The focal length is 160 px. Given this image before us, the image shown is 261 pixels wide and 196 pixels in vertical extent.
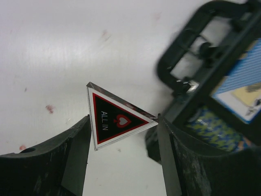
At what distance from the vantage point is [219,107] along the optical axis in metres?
0.22

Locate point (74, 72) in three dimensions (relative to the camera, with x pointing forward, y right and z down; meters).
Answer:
(0.255, -0.091, -0.043)

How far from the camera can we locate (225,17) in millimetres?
214

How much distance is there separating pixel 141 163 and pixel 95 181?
9.4cm

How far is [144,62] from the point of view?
0.830 feet

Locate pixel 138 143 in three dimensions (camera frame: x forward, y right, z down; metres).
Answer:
(0.282, 0.011, 0.079)

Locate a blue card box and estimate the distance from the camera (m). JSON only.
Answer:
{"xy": [240, 78], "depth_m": 0.201}

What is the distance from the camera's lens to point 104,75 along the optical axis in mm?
257

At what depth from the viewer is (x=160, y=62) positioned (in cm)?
24.4

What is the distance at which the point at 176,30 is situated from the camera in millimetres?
243

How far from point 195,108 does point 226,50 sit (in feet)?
0.28

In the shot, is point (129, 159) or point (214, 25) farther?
point (129, 159)

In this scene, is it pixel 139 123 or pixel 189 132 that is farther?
pixel 189 132

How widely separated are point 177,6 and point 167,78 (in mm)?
109

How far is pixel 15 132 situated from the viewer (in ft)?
0.91

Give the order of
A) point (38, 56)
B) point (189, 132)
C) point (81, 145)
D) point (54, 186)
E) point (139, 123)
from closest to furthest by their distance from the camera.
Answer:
point (54, 186), point (81, 145), point (139, 123), point (189, 132), point (38, 56)

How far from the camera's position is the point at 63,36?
24.3cm

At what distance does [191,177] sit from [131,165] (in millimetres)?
245
